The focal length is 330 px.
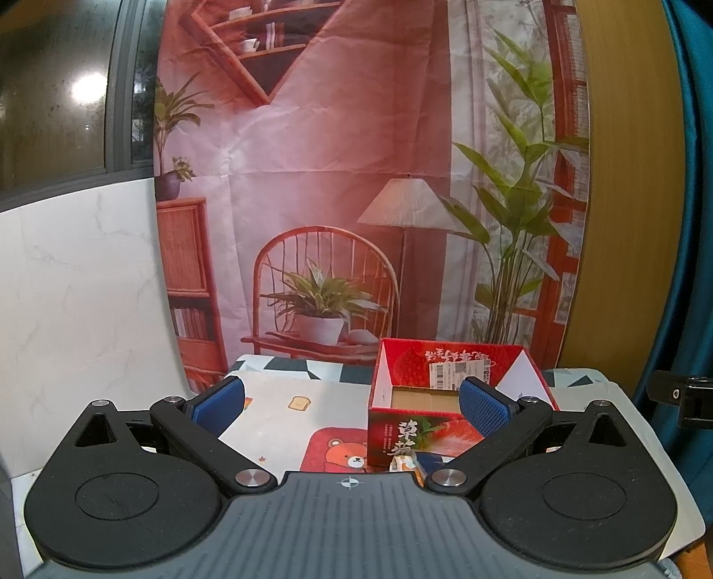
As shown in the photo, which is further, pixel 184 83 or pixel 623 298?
pixel 184 83

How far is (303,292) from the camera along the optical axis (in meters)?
0.910

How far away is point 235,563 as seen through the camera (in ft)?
0.121

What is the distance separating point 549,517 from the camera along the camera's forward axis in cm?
4.2

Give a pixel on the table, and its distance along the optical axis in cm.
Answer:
(276, 392), 70.4 cm

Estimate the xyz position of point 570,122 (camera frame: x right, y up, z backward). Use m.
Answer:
(0.562, 0.455, -0.625)

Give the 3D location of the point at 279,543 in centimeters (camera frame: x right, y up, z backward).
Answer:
(-1.2, -3.9, -4.2)

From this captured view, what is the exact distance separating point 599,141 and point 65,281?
1.667 m

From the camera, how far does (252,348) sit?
100.6 centimetres

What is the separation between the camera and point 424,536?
0.044 metres

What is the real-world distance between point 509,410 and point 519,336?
2.861 feet

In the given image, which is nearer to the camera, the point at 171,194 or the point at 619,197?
the point at 619,197

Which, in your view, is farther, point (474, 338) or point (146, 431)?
point (474, 338)

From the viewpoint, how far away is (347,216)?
2.678 feet

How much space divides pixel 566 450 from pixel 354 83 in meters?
0.846

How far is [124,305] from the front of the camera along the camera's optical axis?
1.012 metres

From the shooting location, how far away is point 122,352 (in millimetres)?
1037

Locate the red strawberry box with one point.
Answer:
[418,438]

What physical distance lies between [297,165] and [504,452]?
831mm
